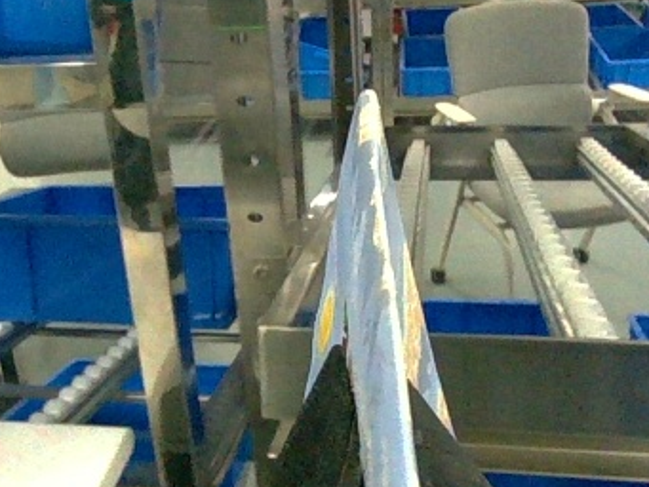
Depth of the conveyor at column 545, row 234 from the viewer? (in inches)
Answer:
33.4 inches or so.
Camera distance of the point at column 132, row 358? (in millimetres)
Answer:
I'd estimate 1072 millimetres.
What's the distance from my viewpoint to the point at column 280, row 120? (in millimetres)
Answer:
Roughly 593 millimetres from the viewpoint.
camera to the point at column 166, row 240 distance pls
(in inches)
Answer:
Depth: 24.6 inches.
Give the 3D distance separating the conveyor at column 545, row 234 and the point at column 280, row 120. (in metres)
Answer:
I'd say 0.385 metres.
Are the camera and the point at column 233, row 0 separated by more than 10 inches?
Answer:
Yes
